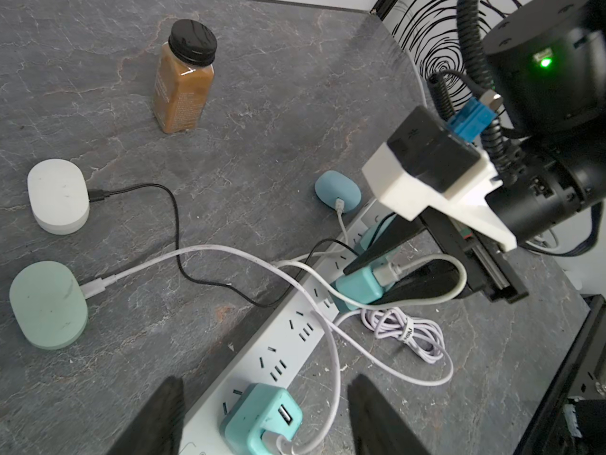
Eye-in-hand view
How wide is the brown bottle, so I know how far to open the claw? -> 5.3 cm
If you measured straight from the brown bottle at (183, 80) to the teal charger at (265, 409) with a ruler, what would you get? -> 26.1 cm
